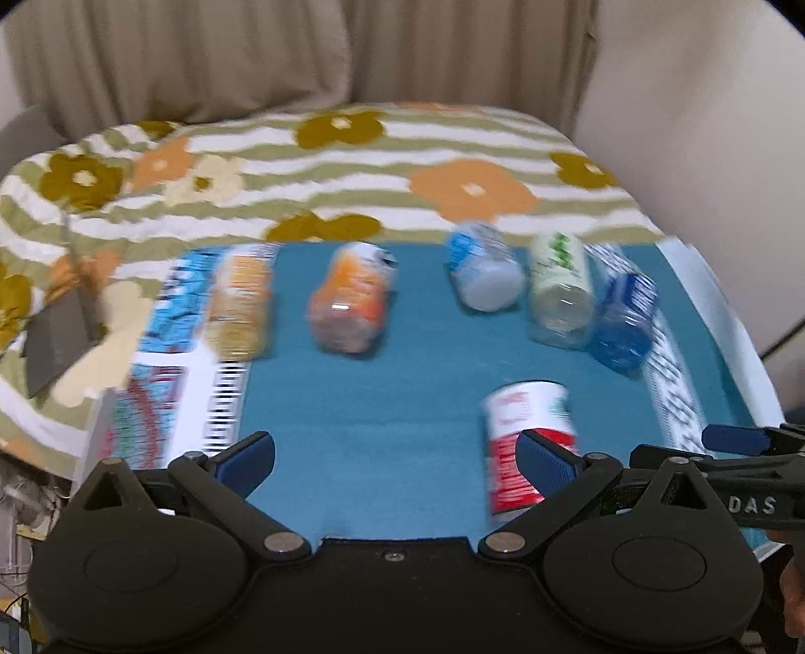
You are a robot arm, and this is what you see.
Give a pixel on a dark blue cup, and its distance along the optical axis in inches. (x=627, y=315), 11.4 in
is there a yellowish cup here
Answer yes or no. Yes
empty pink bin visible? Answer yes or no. No
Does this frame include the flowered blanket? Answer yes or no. Yes
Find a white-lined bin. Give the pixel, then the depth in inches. I can't find the white-lined bin in this picture.
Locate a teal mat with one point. (x=393, y=393)
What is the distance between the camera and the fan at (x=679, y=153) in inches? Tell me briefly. I can't spot any fan.
